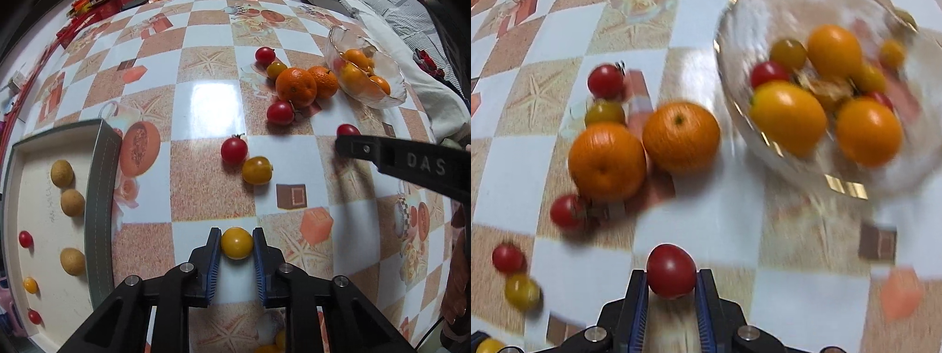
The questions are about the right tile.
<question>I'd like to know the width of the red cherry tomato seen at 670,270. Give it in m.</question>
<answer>0.021</answer>
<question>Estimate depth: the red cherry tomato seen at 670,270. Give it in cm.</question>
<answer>11.3</answer>
